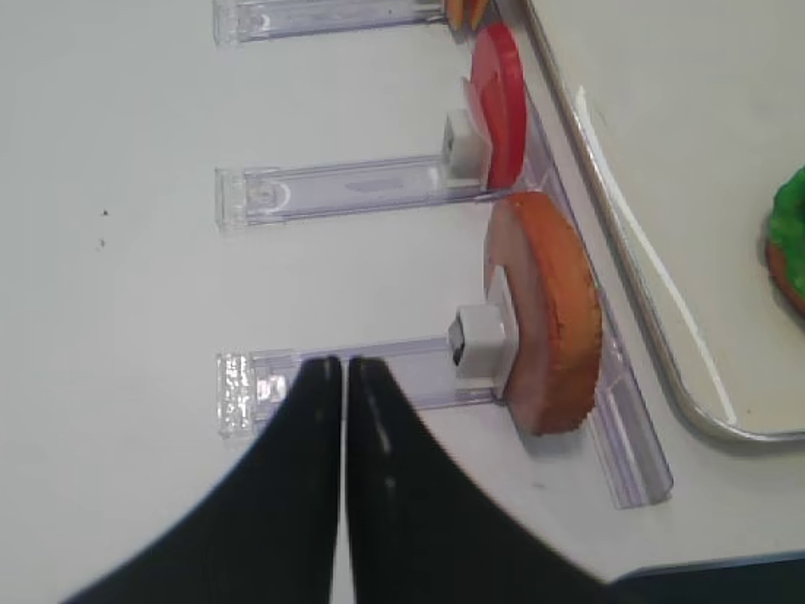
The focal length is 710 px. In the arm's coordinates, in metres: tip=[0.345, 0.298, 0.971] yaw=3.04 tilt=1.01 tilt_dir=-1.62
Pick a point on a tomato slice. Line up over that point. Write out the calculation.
Tomato slice: at (498, 81)
Where the gripper would land: (381, 594)
Offset right in the picture ~ 0.067 m
Offset up in the picture ~ 0.205 m
Picture right, in the arm's axes = (cos(yaw), sin(yaw)) = (cos(3.04), sin(3.04)) = (-0.995, 0.101)
Picture up, in the arm's axes = (-sin(yaw), cos(yaw)) = (-0.101, -0.995)
Move = offset right * picture right + offset up * picture up = 0.067 * (-0.995, 0.101) + 0.205 * (-0.101, -0.995) = (-0.087, -0.197) m
Target = tip + move = (0.345, 0.298) + (-0.087, -0.197) = (0.258, 0.101) m
Distance to move = sqrt((-0.087)**2 + (-0.197)**2) = 0.215 m
Already lined up (within 0.02 m)? 0.215 >= 0.02, so no
